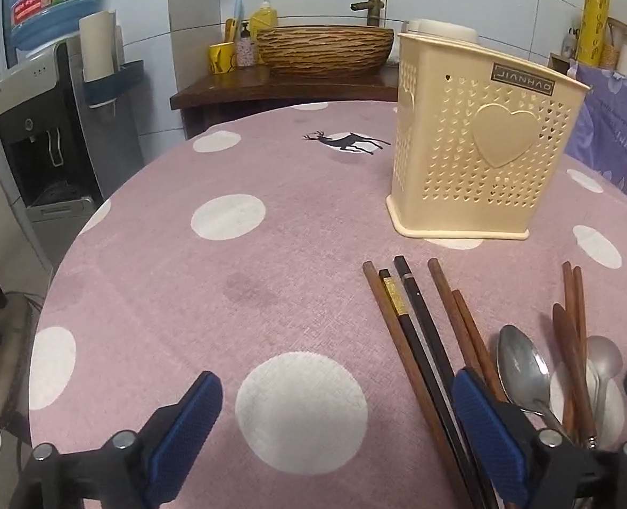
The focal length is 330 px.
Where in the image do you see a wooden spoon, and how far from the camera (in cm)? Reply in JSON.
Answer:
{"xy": [569, 347], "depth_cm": 15.1}

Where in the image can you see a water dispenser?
(50, 102)

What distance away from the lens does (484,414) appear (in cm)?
7.8

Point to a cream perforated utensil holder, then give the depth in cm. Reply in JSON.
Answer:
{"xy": [484, 139], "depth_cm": 19.6}

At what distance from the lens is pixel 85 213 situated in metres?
0.70

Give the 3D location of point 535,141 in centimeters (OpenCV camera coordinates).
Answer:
(16.2, -8.9, 19.1)

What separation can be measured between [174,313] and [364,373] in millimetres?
130

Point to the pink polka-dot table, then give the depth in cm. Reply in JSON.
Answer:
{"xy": [252, 299], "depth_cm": 21.2}

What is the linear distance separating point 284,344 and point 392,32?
865mm

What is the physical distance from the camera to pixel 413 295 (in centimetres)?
20.4

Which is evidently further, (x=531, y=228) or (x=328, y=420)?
(x=531, y=228)

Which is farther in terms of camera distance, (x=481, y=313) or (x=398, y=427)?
(x=481, y=313)

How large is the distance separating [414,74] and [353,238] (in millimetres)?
133

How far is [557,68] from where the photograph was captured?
866mm

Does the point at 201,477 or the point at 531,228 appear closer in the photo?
the point at 201,477

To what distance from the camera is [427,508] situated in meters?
0.11

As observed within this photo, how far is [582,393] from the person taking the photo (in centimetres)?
13.3

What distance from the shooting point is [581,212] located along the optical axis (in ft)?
0.98

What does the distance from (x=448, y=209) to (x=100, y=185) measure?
0.83 meters

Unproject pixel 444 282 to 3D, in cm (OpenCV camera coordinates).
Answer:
(9.0, 1.8, 21.2)

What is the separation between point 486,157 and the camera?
0.676ft

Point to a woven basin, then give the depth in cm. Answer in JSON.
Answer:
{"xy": [327, 49], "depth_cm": 67.3}
